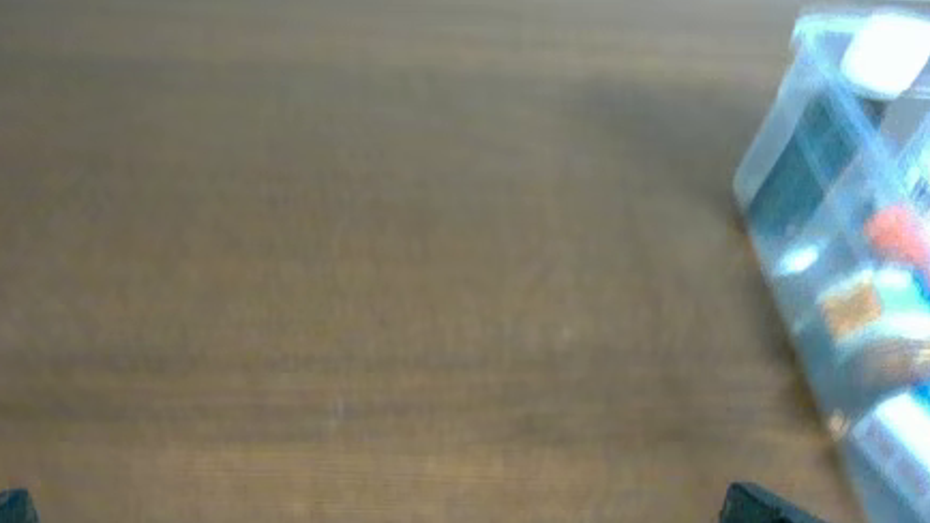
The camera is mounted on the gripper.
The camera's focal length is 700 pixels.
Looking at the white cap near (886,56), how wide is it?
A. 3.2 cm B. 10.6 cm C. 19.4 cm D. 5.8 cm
A.
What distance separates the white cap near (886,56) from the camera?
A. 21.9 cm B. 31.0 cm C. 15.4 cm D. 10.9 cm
B.
